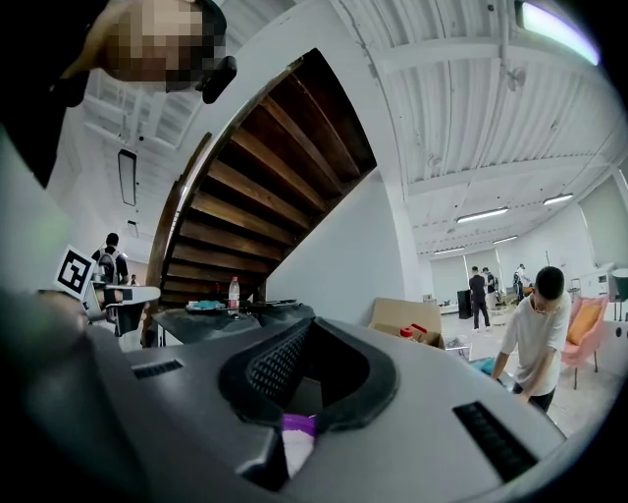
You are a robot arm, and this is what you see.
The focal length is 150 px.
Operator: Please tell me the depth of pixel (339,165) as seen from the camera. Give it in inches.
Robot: About 53.0 in from the camera.
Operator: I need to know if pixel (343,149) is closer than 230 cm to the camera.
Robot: Yes
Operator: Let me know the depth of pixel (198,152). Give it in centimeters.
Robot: The depth is 92.1 cm.
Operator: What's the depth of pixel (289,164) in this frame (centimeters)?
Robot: That's 113.8 cm.
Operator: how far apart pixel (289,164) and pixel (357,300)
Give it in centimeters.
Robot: About 136.3 cm apart.
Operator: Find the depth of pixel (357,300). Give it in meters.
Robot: It's about 1.346 m away.
